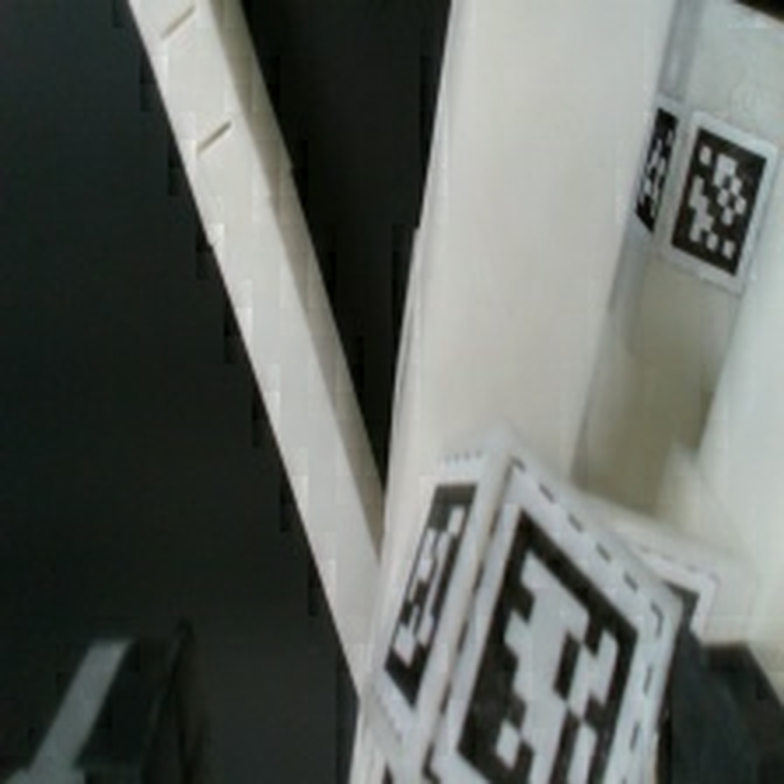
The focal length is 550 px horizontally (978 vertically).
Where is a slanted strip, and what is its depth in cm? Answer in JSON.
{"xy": [264, 316], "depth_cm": 16.6}
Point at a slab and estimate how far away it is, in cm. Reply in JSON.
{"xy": [526, 281], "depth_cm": 9.4}
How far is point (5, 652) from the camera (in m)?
0.230
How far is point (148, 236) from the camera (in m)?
0.193
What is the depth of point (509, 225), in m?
0.093
